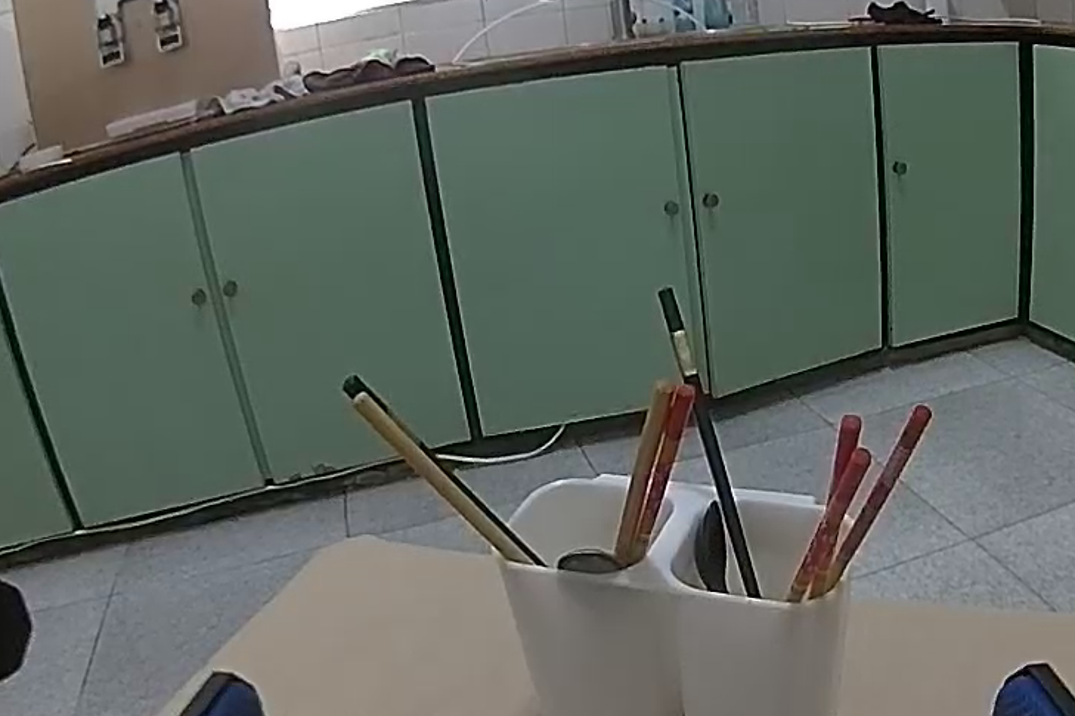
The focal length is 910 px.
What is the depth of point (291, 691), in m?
0.487
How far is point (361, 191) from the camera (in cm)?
156.3
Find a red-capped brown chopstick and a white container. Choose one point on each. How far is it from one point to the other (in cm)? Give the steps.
Red-capped brown chopstick: pixel (836, 573), depth ≈ 32.9 cm
White container: pixel (755, 660), depth ≈ 35.0 cm
Offset across the image ≈ 4.7 cm
Depth offset = 35.0 - 32.9 = 2.1 cm
Distance = √(offset across the image² + depth offset²) = √(4.7² + 2.1²) = 5.1 cm
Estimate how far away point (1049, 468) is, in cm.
158.0
